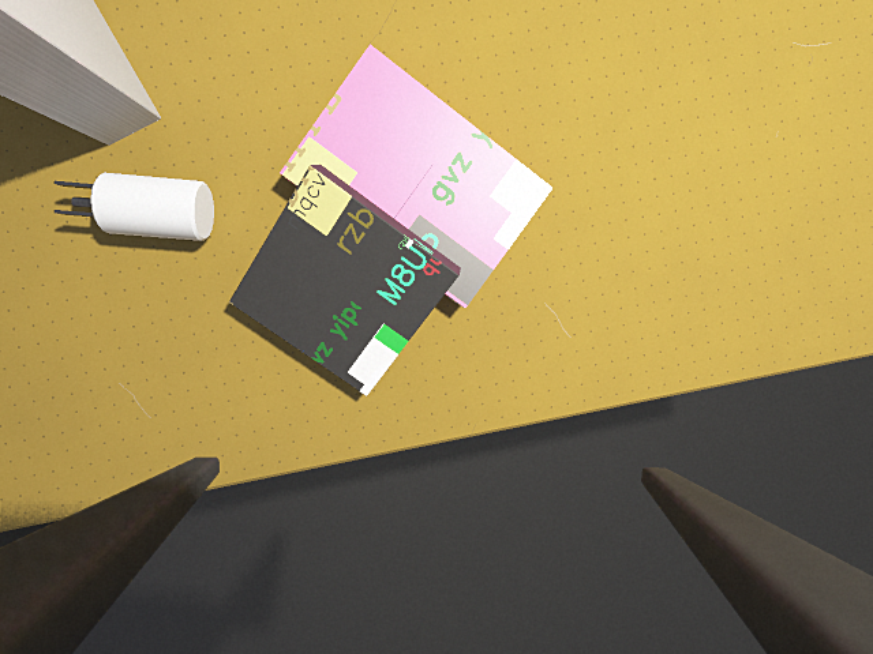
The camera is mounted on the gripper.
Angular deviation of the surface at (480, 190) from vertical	90 deg
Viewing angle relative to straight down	7 deg
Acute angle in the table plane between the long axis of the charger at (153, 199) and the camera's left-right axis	4 deg
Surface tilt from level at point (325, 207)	17 deg
